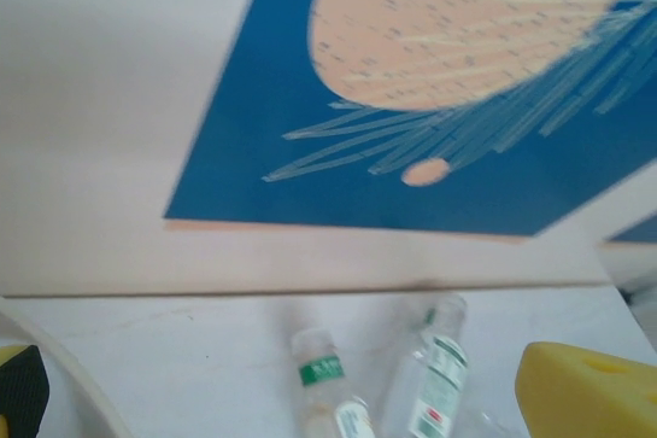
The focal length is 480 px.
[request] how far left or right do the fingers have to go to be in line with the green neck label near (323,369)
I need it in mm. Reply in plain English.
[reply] Measured sideways from the fingers, the position of the green neck label near (323,369) is 43 millimeters right.
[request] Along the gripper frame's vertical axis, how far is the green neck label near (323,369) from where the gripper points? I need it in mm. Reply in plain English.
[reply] The up/down move of the end effector in its own frame that lines it up with the green neck label near (323,369) is 259 millimeters down.
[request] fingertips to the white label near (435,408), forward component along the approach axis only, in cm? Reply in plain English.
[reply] In the gripper's forward direction, the gap from the tips to the white label near (435,408) measures 23.2 centimeters.
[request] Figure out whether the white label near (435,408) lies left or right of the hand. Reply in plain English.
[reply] For alignment with the white label near (435,408), the direction of travel is right.
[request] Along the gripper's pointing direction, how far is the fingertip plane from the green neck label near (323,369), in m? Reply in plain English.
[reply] For the fingertips to be even with the green neck label near (323,369), the arm must advance 0.247 meters.
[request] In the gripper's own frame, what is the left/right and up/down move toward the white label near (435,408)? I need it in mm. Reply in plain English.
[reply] The sideways and vertical offset from the gripper's axis to the white label near (435,408) is 146 millimeters right and 291 millimeters down.
